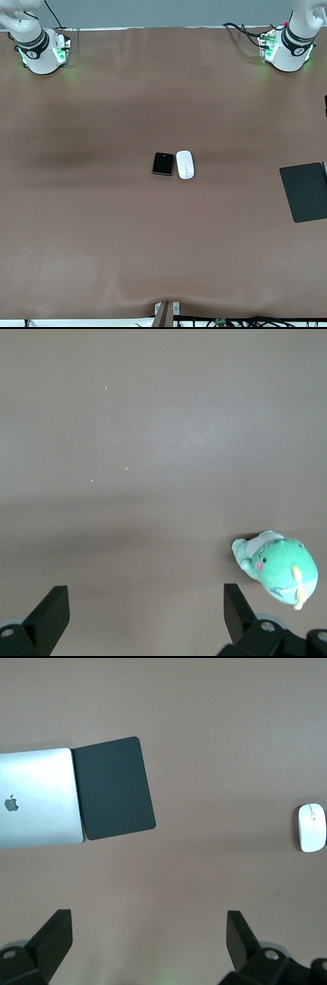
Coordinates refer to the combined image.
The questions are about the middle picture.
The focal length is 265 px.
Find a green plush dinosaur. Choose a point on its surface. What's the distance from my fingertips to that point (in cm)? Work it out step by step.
Where the fingertips would meet: at (146, 589), depth: about 16.4 cm
Green plush dinosaur: at (278, 568), depth: about 43.9 cm
Forward = object depth - fingertip depth = 43.9 - 16.4 = 27.5 cm
Right of the fingertips: about 20.2 cm
Down from the fingertips: about 6.7 cm
Straight-line distance = sqrt(forward^2 + right^2 + down^2) = sqrt(27.5^2 + 20.2^2 + 6.7^2) = 34.8 cm
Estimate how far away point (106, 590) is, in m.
0.620
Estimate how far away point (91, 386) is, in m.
0.557
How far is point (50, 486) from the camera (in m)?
0.585
